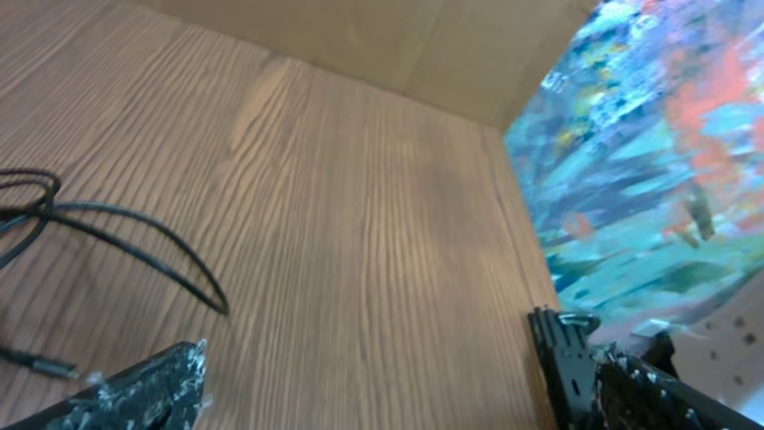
The gap between the jaw tips and the plug at (50,365) is about 300 millimetres.
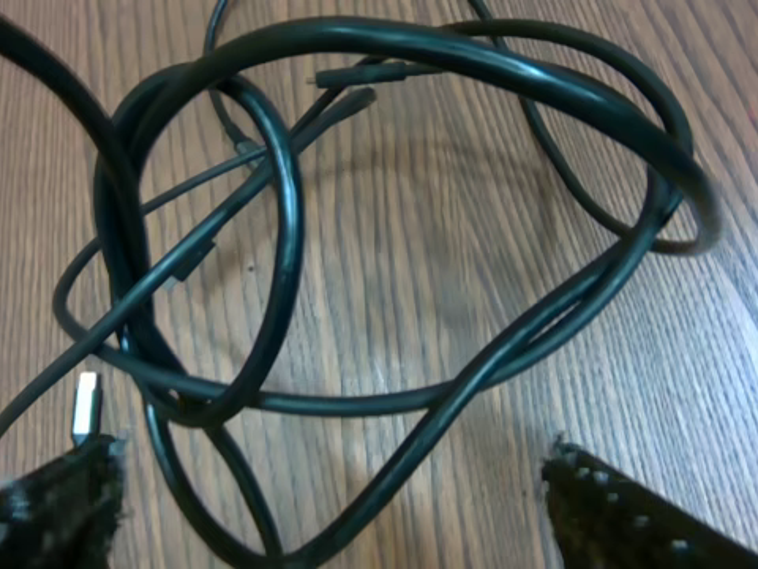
The gap between the jaw tips and the plug at (84,406) is about 185 millimetres.
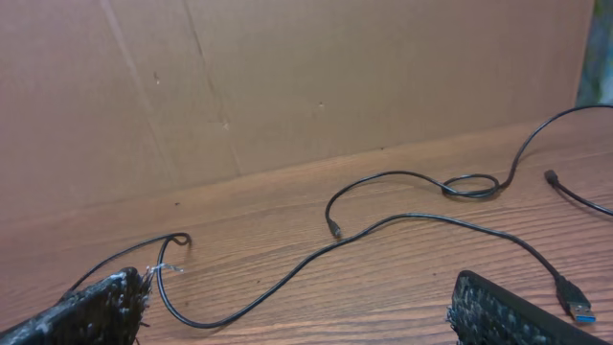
The gap between the jaw tips and the blue insert at (585,318) is about 275 millimetres.
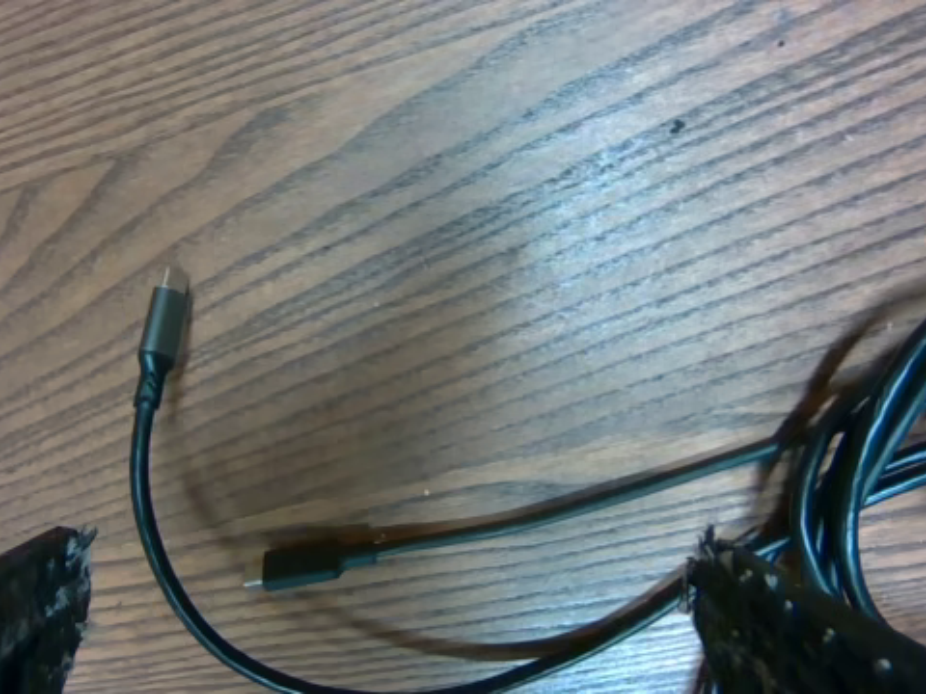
The gap between the jaw tips and the short dark plug at (299,567) is about 105 millimetres.
